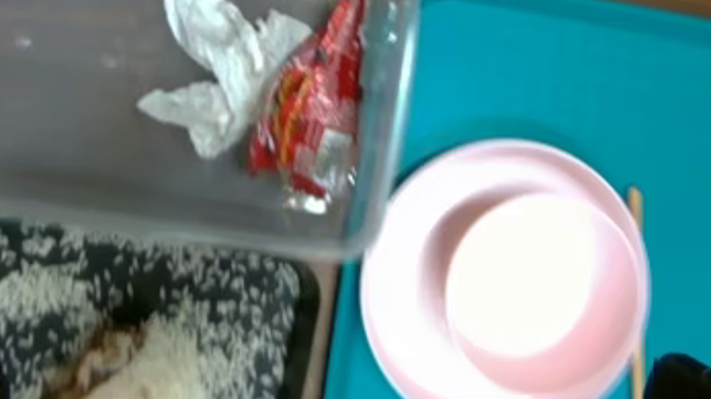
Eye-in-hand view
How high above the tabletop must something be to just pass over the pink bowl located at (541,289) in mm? 50 mm
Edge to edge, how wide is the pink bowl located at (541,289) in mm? 116 mm
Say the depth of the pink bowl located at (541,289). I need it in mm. 407 mm
